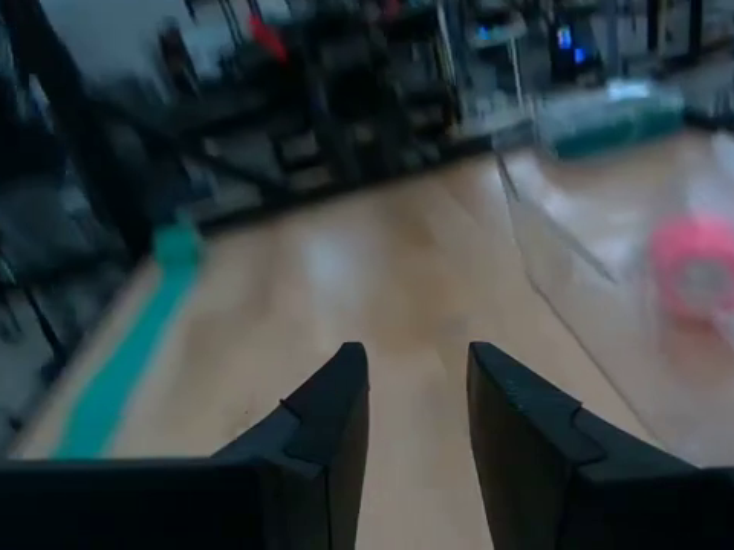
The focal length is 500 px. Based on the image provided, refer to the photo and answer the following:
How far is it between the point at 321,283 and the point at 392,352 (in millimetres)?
145

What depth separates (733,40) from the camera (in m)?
3.862

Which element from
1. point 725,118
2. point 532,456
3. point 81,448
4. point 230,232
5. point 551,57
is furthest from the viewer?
point 551,57

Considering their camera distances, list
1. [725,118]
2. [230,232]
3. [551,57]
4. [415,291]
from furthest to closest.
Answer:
[551,57]
[230,232]
[725,118]
[415,291]

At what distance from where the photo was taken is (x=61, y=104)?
2.001 ft

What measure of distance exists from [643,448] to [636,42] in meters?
4.916

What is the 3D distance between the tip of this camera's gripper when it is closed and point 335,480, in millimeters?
50

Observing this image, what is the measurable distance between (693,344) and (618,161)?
1.051ft

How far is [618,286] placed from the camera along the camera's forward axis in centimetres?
35.3

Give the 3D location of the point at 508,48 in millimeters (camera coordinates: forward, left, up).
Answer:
(4467, -1279, 2055)

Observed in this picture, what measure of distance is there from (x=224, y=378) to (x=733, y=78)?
3.970 meters

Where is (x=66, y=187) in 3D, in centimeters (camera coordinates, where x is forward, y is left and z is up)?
(74.1, 45.6, 13.3)

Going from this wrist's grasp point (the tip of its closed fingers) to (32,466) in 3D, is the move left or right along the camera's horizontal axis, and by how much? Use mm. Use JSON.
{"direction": "left", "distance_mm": 34}

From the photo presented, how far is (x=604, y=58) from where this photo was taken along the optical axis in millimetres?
4181

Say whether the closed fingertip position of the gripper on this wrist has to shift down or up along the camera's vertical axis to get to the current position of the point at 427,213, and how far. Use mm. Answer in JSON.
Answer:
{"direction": "up", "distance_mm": 88}

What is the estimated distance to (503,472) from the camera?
7.7 centimetres

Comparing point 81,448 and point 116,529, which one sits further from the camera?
point 81,448

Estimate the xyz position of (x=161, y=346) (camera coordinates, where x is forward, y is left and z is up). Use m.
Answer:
(0.451, 0.189, -0.065)

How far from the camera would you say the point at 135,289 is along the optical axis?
1.936 ft

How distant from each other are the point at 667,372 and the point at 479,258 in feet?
0.631

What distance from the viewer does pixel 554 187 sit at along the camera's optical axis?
53.0 centimetres

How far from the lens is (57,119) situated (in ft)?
2.043

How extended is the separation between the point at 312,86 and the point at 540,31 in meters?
4.611

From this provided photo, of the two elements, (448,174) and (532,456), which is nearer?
(532,456)

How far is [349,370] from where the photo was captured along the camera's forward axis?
87mm

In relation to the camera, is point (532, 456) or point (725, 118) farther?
point (725, 118)

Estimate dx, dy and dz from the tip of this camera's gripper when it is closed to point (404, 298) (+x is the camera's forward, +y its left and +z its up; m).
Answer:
(0.305, -0.021, -0.001)
